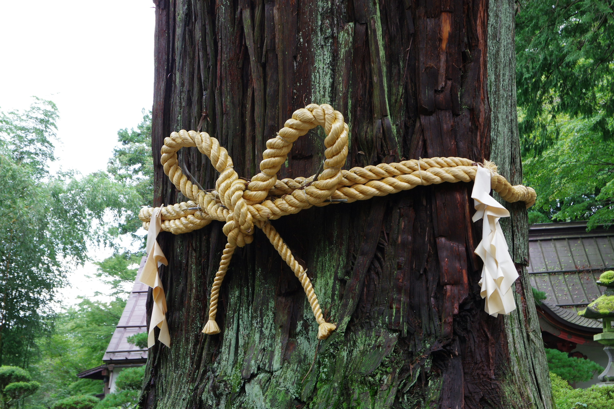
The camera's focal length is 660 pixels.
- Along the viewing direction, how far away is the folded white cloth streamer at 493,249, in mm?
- 2390 millimetres
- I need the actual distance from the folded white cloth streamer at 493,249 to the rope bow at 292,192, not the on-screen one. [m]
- 0.761 metres
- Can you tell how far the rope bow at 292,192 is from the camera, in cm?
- 241.1 centimetres
